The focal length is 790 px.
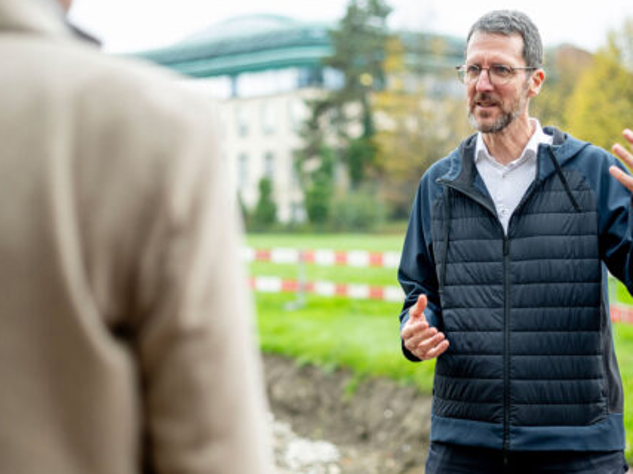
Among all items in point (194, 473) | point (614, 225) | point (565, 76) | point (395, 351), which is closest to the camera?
point (194, 473)

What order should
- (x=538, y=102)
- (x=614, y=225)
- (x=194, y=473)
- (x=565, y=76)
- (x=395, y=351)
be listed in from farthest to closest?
(x=565, y=76), (x=538, y=102), (x=395, y=351), (x=614, y=225), (x=194, y=473)

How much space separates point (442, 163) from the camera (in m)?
3.22

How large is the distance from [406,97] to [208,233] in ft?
133

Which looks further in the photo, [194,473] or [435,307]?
[435,307]

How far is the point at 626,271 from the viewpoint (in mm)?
2801

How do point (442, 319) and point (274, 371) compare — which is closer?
point (442, 319)

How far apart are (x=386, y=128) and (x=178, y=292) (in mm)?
46341

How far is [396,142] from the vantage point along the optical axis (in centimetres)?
4160

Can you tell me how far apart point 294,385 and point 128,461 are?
900cm

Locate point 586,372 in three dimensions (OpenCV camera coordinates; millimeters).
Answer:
(968, 487, 2808)

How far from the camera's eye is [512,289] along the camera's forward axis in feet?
9.54

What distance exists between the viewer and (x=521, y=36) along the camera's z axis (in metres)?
3.15

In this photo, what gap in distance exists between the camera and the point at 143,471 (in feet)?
3.75

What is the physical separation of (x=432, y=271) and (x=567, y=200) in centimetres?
62

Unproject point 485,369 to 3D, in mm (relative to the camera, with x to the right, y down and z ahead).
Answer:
(624, 490, 2898)

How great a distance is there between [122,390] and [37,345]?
13 centimetres

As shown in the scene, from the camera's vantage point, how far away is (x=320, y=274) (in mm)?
17472

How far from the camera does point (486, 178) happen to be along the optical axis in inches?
122

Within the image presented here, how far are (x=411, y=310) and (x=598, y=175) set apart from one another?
850 millimetres

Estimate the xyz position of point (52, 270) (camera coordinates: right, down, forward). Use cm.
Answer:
(-35, 4, 107)

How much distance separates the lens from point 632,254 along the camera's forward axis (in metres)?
2.75

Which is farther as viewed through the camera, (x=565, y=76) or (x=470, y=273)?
(x=565, y=76)
